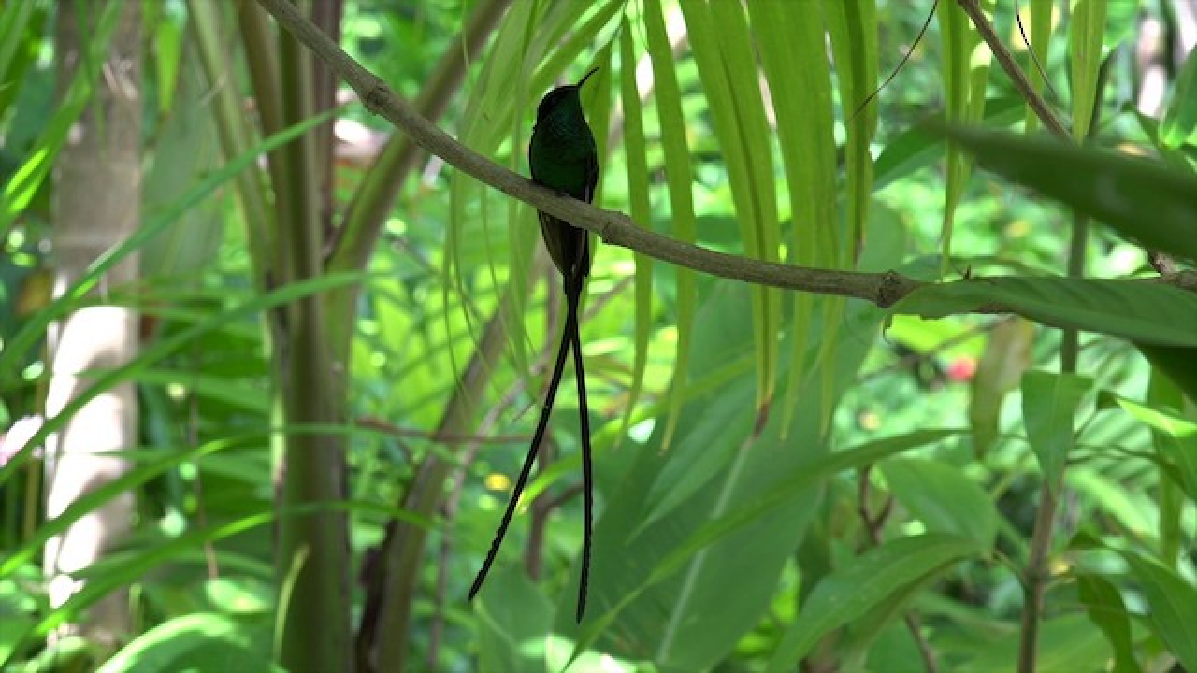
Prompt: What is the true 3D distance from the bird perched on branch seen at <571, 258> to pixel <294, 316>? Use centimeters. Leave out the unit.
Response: 53.2

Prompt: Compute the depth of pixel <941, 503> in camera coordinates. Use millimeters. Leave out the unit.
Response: 1483

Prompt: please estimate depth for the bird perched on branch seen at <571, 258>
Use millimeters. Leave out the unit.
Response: 1003

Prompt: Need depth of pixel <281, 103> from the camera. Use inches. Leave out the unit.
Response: 58.3

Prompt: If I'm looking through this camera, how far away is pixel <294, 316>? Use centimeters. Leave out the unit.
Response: 150.1

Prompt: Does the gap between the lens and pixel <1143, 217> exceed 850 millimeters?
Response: Nope

